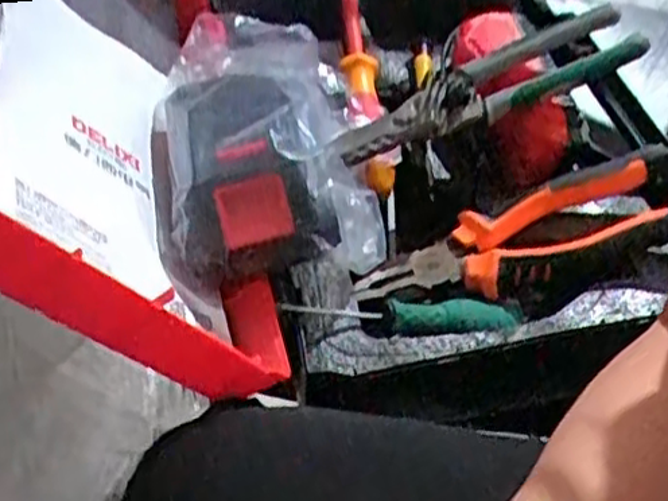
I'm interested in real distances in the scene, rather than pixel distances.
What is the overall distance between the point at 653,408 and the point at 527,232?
0.170 m

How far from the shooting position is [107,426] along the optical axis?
549mm

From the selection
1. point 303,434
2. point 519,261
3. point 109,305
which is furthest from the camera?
point 519,261

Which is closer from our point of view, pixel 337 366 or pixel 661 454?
pixel 661 454

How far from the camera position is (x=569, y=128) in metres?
0.489

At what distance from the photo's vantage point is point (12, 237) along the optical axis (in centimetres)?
28.3

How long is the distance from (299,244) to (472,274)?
0.104 m

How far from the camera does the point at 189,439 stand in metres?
0.375

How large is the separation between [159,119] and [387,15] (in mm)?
229

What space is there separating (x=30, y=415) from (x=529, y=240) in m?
0.308

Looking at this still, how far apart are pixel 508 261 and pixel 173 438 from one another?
0.202m

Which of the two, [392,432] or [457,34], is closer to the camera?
[392,432]

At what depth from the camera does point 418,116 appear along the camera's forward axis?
485mm

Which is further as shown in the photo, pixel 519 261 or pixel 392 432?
pixel 519 261

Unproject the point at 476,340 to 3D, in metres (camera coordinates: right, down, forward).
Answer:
(0.074, 0.046, 0.441)

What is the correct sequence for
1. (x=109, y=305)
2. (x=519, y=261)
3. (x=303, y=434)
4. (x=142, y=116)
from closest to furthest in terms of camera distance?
(x=109, y=305), (x=303, y=434), (x=519, y=261), (x=142, y=116)

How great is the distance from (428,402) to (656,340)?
11.1 cm

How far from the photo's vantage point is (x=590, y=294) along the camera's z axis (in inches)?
17.87

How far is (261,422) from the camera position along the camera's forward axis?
15.14 inches

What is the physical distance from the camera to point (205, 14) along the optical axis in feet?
1.690

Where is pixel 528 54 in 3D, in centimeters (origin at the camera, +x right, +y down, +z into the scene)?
(11.6, -11.7, 50.5)

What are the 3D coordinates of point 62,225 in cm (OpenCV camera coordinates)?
(-11.0, -1.0, 34.9)

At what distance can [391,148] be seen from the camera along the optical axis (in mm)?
482
